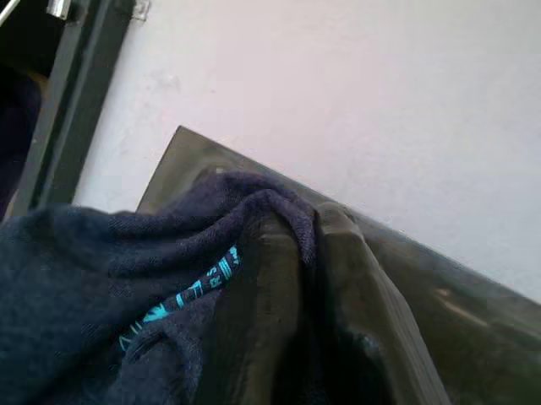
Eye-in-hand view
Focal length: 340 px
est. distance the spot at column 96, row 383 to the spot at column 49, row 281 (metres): 0.032
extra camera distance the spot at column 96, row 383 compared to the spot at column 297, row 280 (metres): 0.028
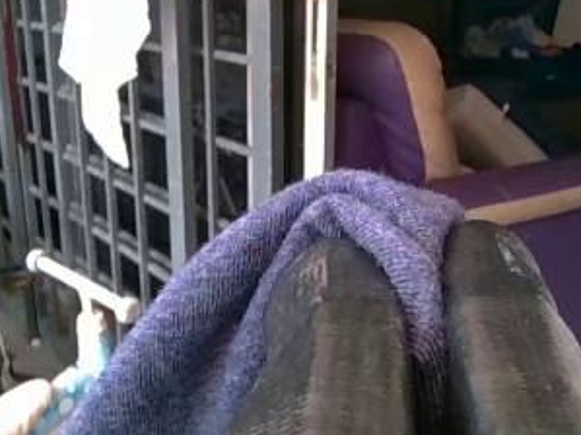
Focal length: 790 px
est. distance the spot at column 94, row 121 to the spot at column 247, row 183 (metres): 0.370
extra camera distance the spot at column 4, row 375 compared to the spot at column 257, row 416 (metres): 1.481
